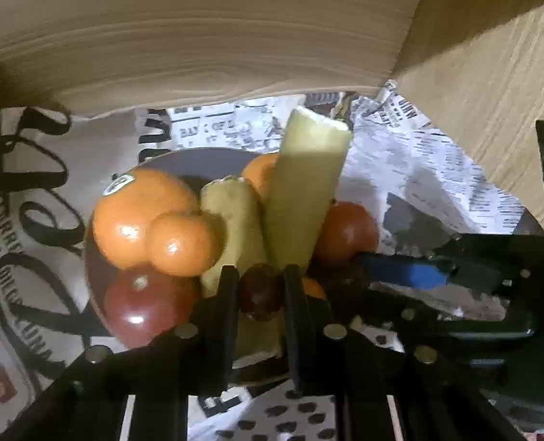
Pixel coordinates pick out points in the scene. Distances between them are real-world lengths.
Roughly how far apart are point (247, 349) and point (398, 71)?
423 millimetres

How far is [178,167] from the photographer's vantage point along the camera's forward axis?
236mm

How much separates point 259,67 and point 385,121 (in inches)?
8.69

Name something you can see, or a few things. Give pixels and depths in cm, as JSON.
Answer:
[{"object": "pale yellow cut stalk", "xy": [305, 188], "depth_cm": 15.4}, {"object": "red tomato", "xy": [143, 306], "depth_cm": 12.1}, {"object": "small dark-red round fruit", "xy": [260, 292], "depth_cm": 11.1}]

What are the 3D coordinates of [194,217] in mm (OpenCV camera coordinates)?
(-35, -1, 131)

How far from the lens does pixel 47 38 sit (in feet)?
0.506

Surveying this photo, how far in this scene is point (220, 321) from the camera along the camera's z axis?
3.34 inches

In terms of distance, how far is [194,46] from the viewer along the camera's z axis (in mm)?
237

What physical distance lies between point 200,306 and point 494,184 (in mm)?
373

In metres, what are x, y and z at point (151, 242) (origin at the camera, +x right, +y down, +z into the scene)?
(-0.053, 0.010, 0.124)

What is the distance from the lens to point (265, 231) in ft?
0.573

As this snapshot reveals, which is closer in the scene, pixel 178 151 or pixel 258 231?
pixel 258 231

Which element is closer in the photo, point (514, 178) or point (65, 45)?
point (65, 45)

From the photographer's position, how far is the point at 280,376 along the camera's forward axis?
142 millimetres

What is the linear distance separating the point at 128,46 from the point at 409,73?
36.6 centimetres

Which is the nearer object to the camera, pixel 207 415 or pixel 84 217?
pixel 207 415

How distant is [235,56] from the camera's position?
0.265m

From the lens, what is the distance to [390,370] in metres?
0.069
